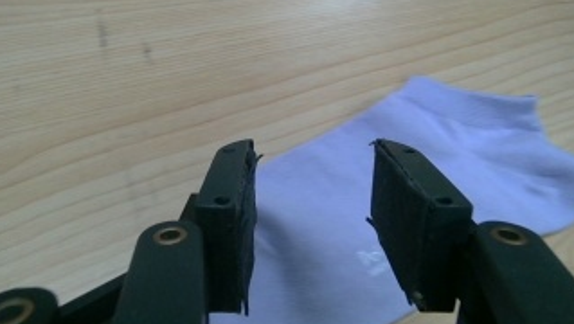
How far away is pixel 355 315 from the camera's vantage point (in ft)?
0.482

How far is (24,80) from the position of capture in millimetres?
183

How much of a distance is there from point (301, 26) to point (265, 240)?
12.8 centimetres

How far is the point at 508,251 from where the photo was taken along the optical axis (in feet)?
0.220

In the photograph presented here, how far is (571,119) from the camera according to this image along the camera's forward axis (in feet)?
0.684

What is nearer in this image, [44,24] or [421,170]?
[421,170]

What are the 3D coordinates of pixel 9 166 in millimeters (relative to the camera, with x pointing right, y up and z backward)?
(-119, -2, -163)

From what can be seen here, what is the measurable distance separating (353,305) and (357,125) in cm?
7.9

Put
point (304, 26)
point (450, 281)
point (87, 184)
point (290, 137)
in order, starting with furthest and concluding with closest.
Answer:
point (304, 26) → point (290, 137) → point (87, 184) → point (450, 281)

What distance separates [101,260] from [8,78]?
0.348ft

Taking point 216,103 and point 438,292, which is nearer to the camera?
point 438,292

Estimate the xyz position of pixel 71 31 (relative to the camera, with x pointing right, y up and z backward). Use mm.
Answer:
(-114, 69, -200)

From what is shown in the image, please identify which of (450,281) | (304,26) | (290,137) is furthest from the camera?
(304,26)

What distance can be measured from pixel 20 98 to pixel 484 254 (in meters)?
0.200

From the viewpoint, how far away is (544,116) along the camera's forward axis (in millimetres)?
208

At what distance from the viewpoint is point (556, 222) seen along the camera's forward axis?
175 mm

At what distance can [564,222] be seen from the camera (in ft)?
0.576

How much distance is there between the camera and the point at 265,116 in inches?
7.44

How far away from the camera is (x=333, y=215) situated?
0.537 feet

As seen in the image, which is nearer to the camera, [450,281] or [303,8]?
[450,281]

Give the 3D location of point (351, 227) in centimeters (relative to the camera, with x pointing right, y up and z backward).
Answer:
(2.6, -2.7, -16.2)

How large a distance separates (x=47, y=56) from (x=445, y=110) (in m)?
0.201

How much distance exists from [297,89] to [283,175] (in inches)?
2.03
